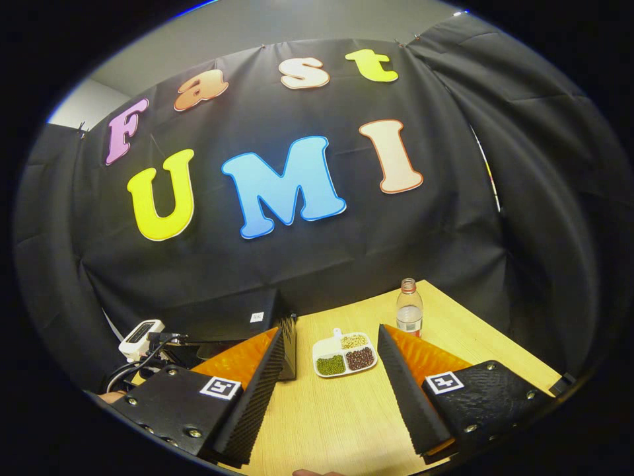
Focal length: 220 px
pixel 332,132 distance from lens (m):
0.638
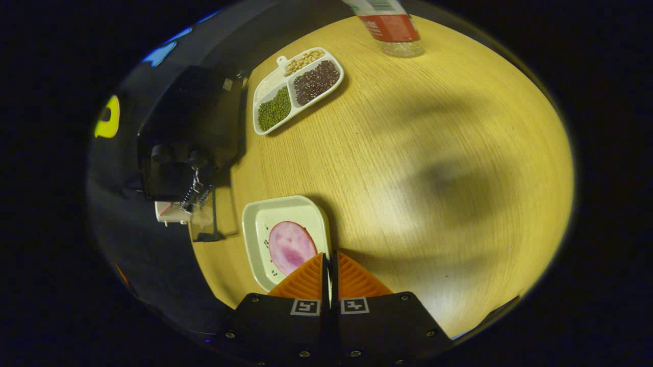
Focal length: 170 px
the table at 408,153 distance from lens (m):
0.117
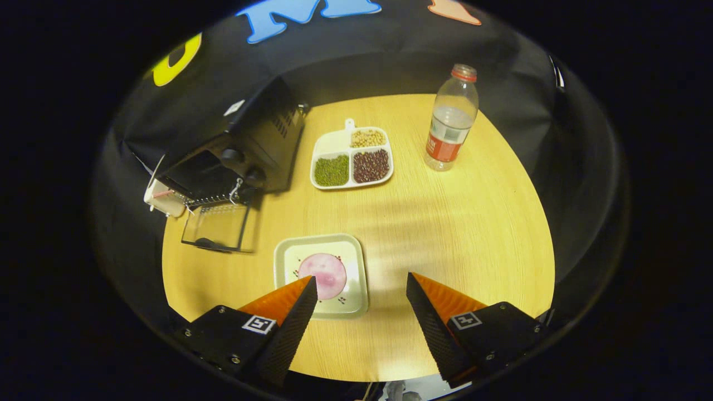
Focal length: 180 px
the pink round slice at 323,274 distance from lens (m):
0.247
